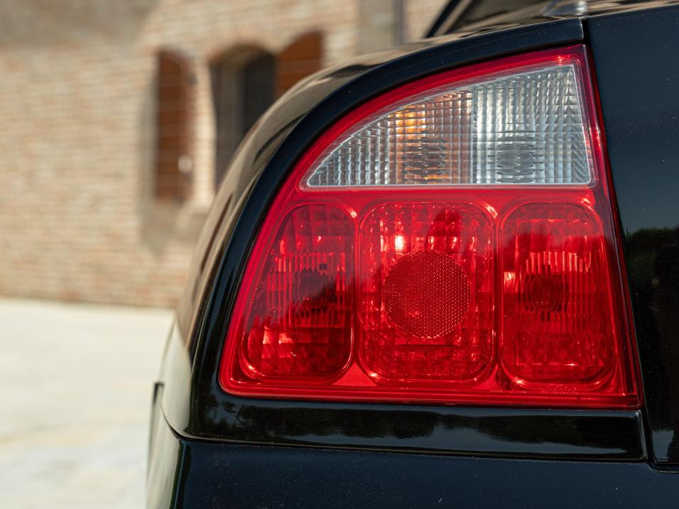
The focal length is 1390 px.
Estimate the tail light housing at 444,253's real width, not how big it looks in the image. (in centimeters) Just about 37.0 cm.
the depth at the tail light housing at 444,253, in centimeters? Close to 119.0 cm.
